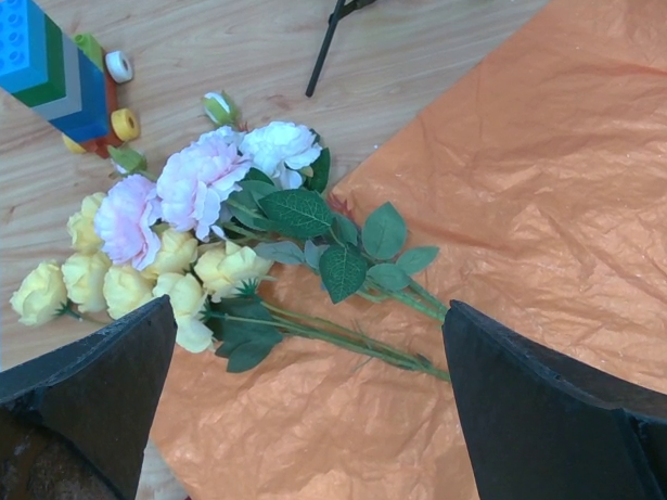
[INFO] distance camera to the surface at 218,199: 31.2cm
[INFO] the surface at 299,145 or the surface at 361,82 farther away: the surface at 361,82
[INFO] the surface at 343,313 / the surface at 361,82 distance: 20.6cm
[INFO] the surface at 343,313 camera range: 36.1cm
[INFO] depth at the surface at 122,86: 44.8cm
[INFO] line length the surface at 233,41 to the surface at 218,199: 21.4cm
